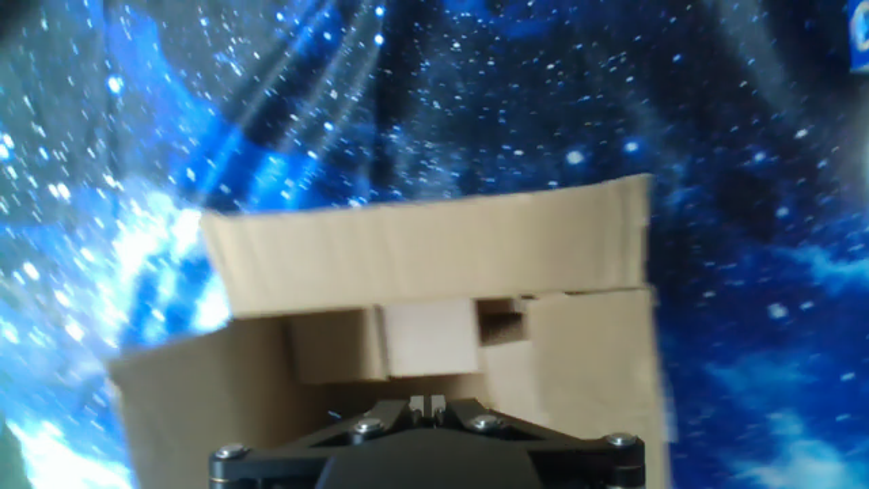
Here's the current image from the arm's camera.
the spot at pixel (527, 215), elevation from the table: 15.9 cm.
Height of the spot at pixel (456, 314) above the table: 6.4 cm.
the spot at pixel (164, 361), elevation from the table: 16.2 cm.
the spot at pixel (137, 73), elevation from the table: 0.0 cm.
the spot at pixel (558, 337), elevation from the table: 14.2 cm.
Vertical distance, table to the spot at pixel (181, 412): 16.0 cm.
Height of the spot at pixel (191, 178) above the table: 0.0 cm.
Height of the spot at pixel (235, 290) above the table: 14.5 cm.
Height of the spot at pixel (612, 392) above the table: 14.0 cm.
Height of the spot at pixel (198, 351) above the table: 15.0 cm.
